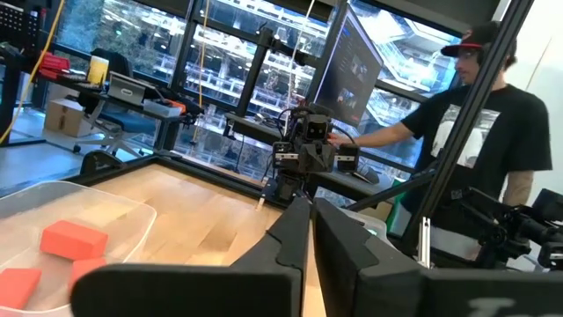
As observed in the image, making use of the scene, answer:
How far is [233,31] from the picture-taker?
3415 mm

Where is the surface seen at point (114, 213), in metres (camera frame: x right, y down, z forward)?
(-0.261, 0.080, 0.435)

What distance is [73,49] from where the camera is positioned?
3.511 meters

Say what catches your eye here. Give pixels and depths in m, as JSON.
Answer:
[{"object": "person", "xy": [493, 132], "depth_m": 0.863}]

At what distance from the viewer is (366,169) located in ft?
4.736

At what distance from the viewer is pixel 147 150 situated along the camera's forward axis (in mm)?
3274

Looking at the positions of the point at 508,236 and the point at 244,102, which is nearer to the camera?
the point at 508,236

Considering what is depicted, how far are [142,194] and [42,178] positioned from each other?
2.274 meters

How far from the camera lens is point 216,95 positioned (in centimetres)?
355.6

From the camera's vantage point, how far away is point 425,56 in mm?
3362

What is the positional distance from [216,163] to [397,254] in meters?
3.545

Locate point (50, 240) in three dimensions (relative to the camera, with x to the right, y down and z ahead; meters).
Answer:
(-0.290, 0.098, 0.349)

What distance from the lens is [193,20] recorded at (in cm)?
340.7

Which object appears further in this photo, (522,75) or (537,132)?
(522,75)

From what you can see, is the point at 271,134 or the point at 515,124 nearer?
the point at 515,124

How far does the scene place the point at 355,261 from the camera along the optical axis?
0.060 meters

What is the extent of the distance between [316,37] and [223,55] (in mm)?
1151

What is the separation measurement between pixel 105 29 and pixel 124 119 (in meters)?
1.528
